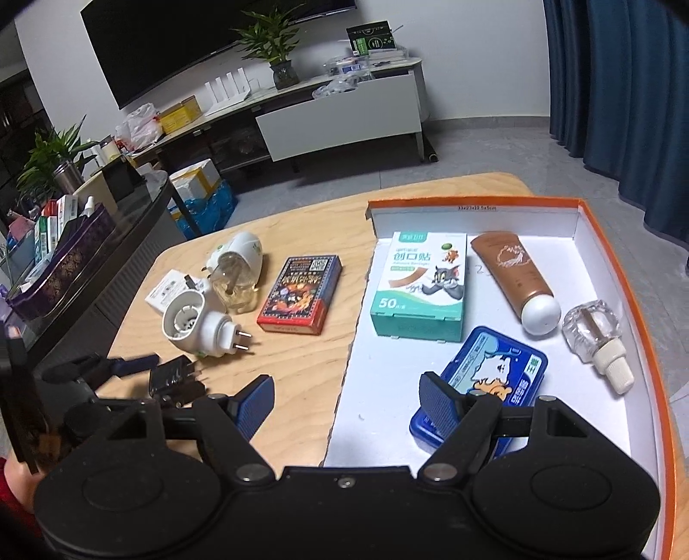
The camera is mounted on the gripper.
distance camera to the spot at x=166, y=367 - 10.6 inches
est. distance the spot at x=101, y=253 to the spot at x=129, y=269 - 3.2 inches
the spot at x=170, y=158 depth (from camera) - 49.7 inches
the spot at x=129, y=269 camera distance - 20.4 inches
